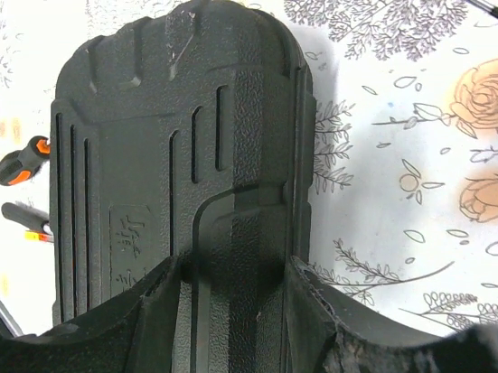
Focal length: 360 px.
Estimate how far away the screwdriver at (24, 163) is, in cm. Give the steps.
Physical size ≈ 3.0 cm
Edges: (16, 150), (32, 176)
Apparent size = √((32 − 16)² + (176 − 150)²) = 31 px
Depth = focal length × physical size ÷ apparent size = 360 × 3.0 ÷ 31 = 34.8 cm
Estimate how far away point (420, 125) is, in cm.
15.0
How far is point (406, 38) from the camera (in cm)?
15.1
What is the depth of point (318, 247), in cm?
18.3
